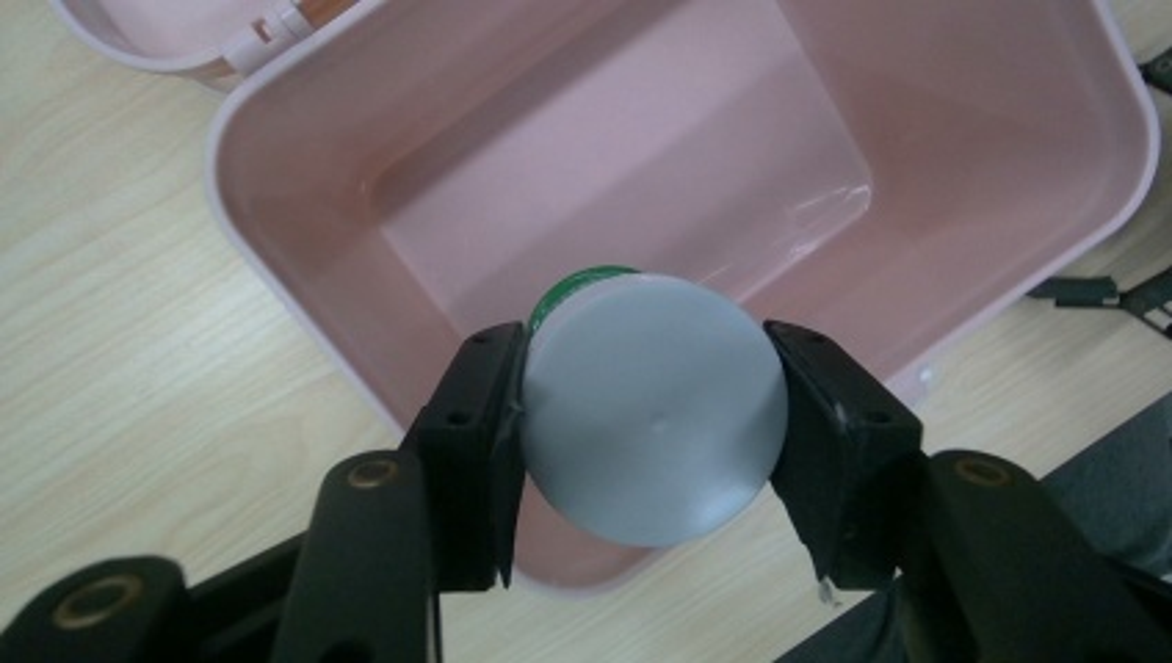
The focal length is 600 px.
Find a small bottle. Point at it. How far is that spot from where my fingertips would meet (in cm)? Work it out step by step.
Where the fingertips would meet: at (640, 366), depth: about 11.2 cm
Small bottle: at (645, 407), depth: about 8.7 cm
Forward = object depth - fingertip depth = 8.7 - 11.2 = -2.5 cm
Right of the fingertips: about -0.2 cm
Down from the fingertips: about 0.4 cm
Straight-line distance = sqrt(forward^2 + right^2 + down^2) = sqrt((-2.5)^2 + (-0.2)^2 + 0.4^2) = 2.5 cm
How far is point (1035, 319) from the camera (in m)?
0.31
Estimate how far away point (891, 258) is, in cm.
23.9
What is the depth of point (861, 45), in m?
0.24
